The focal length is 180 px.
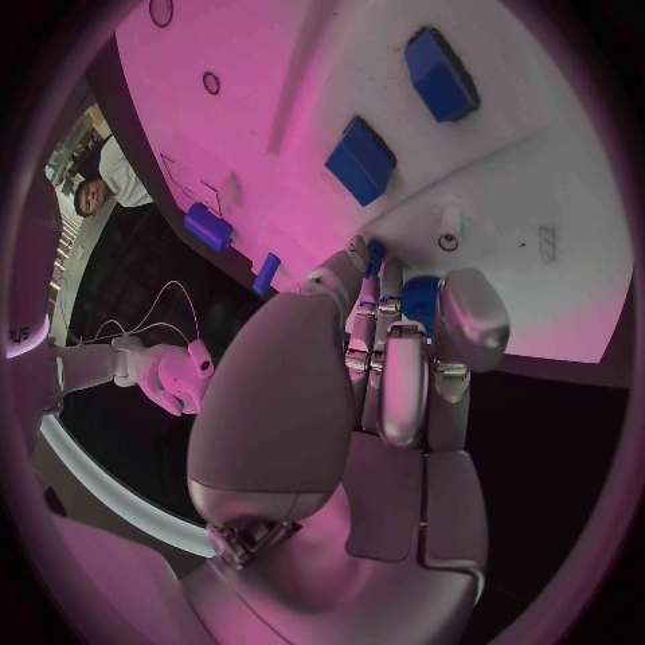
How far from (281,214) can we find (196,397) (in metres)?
0.296

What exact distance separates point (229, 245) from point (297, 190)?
0.607 feet

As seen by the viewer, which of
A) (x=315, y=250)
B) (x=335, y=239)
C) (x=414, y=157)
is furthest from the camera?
(x=315, y=250)

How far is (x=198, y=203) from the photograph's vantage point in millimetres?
174

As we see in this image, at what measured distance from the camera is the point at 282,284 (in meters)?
0.258

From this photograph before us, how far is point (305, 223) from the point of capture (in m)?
0.135

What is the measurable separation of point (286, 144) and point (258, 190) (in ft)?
0.178

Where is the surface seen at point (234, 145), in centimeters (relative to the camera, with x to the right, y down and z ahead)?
(-6.1, -9.6, 9.2)

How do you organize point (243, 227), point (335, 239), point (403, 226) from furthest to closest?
point (243, 227), point (335, 239), point (403, 226)

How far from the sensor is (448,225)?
2.73 inches

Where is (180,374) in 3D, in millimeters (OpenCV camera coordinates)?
(-260, 73, 265)

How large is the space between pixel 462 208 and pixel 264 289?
6.81 inches

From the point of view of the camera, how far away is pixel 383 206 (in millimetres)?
83

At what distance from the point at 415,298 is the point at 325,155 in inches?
3.88

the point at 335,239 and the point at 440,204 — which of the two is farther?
the point at 335,239

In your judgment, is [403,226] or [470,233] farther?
[403,226]

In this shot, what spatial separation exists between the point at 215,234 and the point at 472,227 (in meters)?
0.242

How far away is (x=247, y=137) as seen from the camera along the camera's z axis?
0.076 meters

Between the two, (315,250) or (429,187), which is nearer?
(429,187)

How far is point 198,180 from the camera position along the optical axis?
10.8 centimetres

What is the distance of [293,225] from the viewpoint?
0.145m

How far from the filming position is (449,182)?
5.9cm

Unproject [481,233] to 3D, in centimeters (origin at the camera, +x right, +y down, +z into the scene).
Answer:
(7.8, -3.6, 6.6)
